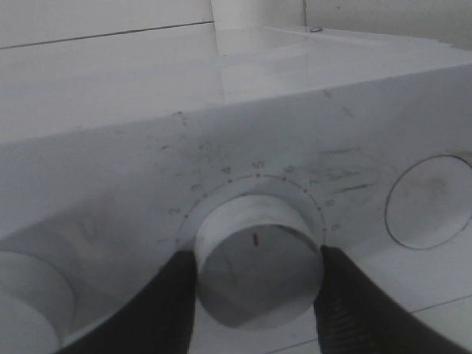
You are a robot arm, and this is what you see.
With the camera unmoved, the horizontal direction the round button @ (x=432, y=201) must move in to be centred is left.
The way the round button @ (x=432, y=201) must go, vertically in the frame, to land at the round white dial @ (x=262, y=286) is down.
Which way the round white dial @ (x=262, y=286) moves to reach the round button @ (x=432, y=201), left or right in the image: right.
